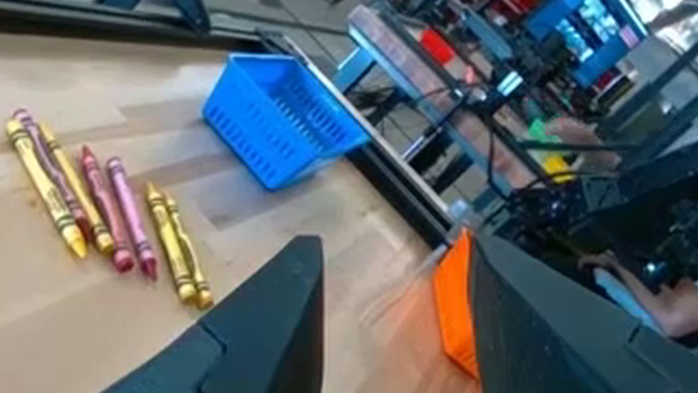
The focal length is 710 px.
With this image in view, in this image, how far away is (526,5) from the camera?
3126 millimetres

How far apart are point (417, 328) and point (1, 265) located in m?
0.359

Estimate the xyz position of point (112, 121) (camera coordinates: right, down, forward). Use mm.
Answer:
(-158, -51, 466)

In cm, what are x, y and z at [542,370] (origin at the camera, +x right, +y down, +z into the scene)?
(2.1, 1.9, 7.9)

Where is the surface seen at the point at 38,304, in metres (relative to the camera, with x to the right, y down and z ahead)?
(-0.138, 0.047, 0.314)

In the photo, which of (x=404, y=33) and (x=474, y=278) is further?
(x=404, y=33)

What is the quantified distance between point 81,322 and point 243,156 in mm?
257

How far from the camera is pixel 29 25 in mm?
461

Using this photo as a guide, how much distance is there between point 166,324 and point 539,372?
314 mm

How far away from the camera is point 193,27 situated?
654mm

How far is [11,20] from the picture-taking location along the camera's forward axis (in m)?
0.444

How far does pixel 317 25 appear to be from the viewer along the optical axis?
4.579 m

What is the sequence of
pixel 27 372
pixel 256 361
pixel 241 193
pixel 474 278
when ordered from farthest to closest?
1. pixel 241 193
2. pixel 27 372
3. pixel 474 278
4. pixel 256 361

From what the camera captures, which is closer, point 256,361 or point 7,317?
point 256,361

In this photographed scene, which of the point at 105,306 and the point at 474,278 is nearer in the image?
the point at 474,278

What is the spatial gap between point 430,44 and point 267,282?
1.946 meters

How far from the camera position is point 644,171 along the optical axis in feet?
2.270

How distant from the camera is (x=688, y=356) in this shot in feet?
0.227

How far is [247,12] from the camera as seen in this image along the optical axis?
4.111 metres

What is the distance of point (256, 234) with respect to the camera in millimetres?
503

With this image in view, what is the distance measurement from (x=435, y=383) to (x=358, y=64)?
53.16 inches

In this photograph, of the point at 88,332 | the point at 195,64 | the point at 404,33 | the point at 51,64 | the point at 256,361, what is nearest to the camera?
the point at 256,361

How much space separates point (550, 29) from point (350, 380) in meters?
2.580
